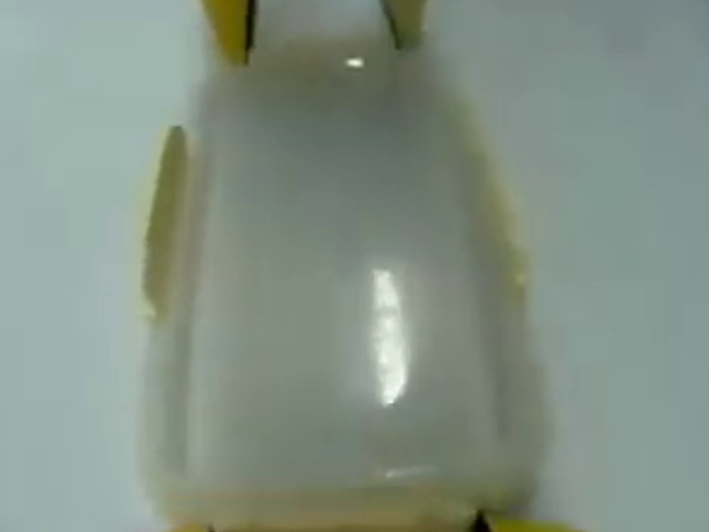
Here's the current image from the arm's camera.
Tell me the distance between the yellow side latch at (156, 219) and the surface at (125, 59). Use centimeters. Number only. 12.8
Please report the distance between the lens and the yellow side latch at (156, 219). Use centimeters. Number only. 18.4
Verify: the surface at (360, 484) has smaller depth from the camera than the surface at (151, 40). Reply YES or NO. YES
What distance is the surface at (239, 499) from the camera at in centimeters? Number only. 13.2
